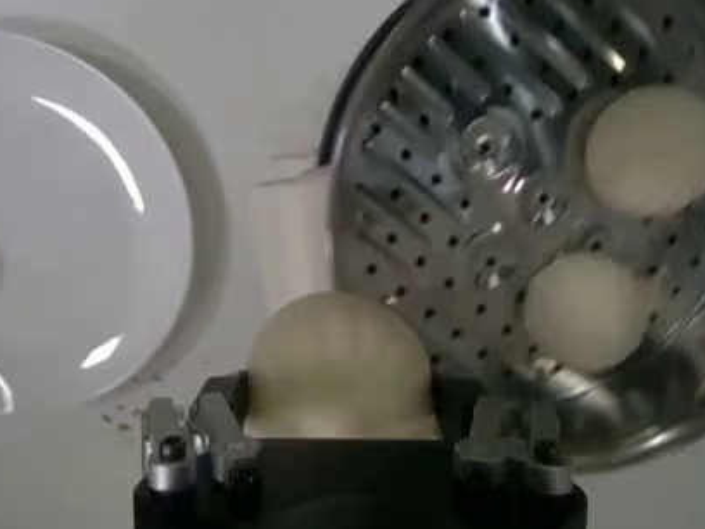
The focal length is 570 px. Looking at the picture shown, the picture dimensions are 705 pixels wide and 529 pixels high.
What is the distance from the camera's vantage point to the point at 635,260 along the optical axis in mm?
391

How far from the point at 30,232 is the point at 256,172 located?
201 mm

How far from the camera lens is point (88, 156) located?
45.1 cm

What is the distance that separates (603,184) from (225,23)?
309mm

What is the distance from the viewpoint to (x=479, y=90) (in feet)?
1.140

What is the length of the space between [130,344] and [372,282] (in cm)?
25.3

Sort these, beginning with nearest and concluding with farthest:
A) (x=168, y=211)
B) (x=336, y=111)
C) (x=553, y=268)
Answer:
(x=336, y=111) → (x=553, y=268) → (x=168, y=211)

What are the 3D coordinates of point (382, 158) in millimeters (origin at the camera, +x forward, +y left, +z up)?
(353, -18, 66)

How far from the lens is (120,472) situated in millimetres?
539

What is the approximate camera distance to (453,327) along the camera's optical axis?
39.1 centimetres

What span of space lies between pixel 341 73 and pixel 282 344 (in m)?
0.310

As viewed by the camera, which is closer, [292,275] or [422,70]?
[292,275]

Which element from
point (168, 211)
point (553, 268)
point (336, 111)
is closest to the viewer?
point (336, 111)

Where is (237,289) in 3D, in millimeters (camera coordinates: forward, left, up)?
(507, 105, -23)

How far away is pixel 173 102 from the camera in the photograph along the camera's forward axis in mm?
457

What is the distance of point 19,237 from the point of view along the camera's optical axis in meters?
0.465

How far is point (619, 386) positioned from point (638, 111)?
0.571 feet

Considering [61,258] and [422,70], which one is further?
[61,258]

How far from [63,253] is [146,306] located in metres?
0.084

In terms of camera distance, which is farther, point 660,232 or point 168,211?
point 168,211

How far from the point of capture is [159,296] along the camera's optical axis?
483 mm

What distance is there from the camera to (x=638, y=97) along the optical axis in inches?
13.74

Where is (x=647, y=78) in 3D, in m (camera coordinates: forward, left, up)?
(0.358, -0.181, 0.115)
